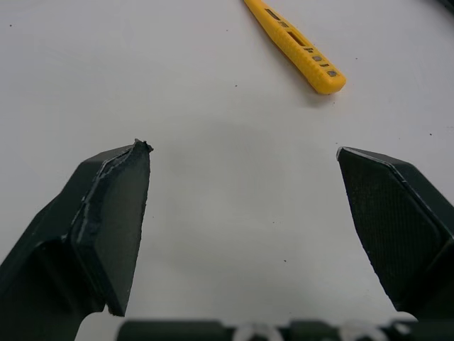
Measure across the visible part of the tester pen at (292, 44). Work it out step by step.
Real span ≈ 1.8 cm
Opposite edges: (283, 54), (302, 34)
Span in the image = √((302 - 283)² + (54 - 34)²) = 28 px
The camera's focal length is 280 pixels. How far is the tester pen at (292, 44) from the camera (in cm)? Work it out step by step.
Depth = focal length × real span / span in the image = 280 × 1.8 / 28 = 18.0 cm
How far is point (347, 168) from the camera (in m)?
0.09
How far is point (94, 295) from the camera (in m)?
0.06
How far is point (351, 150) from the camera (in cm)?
9.2
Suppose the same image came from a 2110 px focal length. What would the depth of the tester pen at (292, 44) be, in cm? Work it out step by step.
Depth = focal length × real span / span in the image = 2110 × 1.8 / 28 = 135.6 cm
